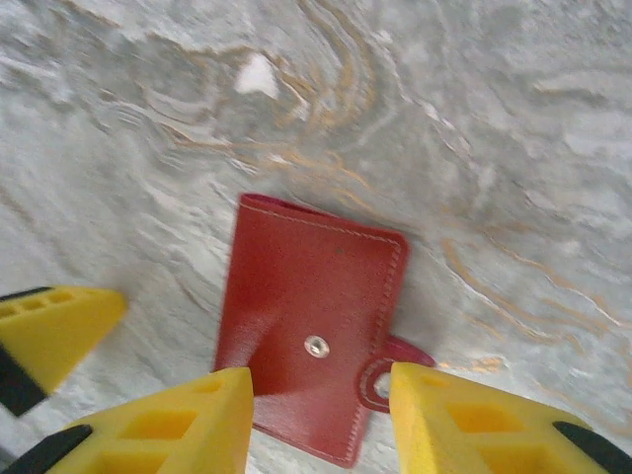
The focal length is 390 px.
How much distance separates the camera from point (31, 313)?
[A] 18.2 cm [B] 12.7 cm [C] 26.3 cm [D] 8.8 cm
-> [A] 18.2 cm
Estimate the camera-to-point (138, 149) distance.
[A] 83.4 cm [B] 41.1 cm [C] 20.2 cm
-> [C] 20.2 cm
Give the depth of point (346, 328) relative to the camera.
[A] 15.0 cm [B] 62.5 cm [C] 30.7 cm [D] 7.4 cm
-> [A] 15.0 cm
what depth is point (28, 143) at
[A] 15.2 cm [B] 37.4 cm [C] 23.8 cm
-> [C] 23.8 cm
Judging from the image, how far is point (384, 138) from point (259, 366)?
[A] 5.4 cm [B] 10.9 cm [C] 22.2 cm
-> [B] 10.9 cm
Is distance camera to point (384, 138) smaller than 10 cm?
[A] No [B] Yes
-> [A] No
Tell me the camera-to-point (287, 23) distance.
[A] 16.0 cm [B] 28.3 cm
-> [A] 16.0 cm
